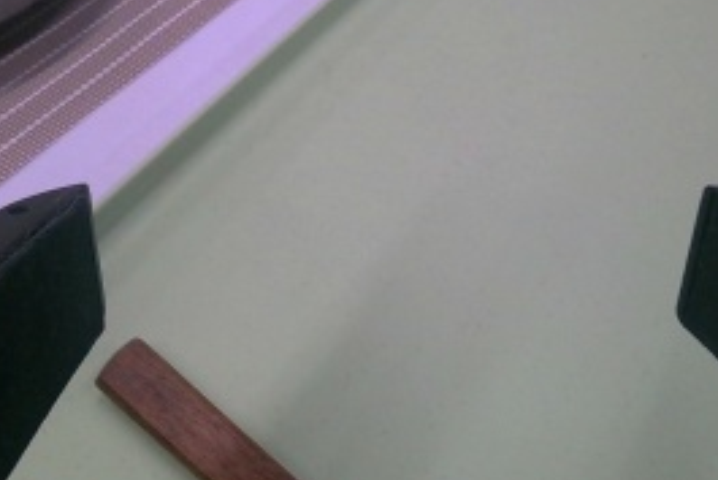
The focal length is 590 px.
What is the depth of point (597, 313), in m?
0.180
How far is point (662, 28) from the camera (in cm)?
25.6
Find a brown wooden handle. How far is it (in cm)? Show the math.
Pixel: (204, 446)
Edges: (195, 472), (236, 426)
Span in the image = √((236 − 195)² + (472 − 426)²) = 62 px
Actual span ≈ 1.5 cm
Distance = focal length × actual span / span in the image = 590 × 1.5 / 62 = 14.3 cm
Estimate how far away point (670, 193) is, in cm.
20.6
